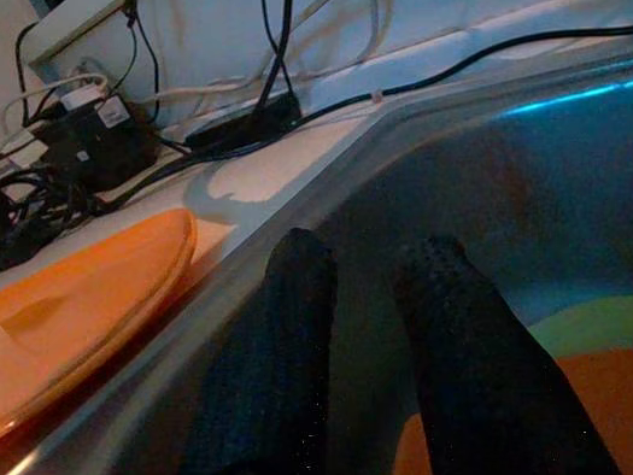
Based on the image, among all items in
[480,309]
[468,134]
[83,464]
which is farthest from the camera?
[468,134]

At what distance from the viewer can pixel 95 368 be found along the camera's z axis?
21.5 centimetres

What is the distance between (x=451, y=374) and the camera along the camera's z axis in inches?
2.63

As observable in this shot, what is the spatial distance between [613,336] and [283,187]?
9.72 inches

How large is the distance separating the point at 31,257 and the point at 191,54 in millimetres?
293

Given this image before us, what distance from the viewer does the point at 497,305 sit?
0.073 metres

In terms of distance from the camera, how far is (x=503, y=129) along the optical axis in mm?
309

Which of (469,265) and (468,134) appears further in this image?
(468,134)

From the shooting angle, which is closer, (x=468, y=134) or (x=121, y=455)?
(x=121, y=455)

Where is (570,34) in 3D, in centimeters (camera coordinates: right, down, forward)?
(18.5, -14.7, 33.2)

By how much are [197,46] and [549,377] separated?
59.3 cm

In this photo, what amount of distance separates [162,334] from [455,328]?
193mm

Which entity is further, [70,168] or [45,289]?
[70,168]

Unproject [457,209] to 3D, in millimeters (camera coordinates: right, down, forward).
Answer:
(98, -20, 328)

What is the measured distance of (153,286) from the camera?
0.261 metres

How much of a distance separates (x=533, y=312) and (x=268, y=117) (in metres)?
0.318

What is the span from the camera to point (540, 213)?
322mm

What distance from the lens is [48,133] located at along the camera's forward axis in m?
0.633

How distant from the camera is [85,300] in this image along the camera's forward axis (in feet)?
0.985

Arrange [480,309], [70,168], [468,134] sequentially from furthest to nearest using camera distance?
[70,168], [468,134], [480,309]

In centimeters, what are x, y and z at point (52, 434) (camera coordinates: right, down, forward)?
(-10.3, 7.7, 19.5)

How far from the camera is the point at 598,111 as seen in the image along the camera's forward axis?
0.908 feet

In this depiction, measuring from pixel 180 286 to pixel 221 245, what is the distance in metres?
0.047
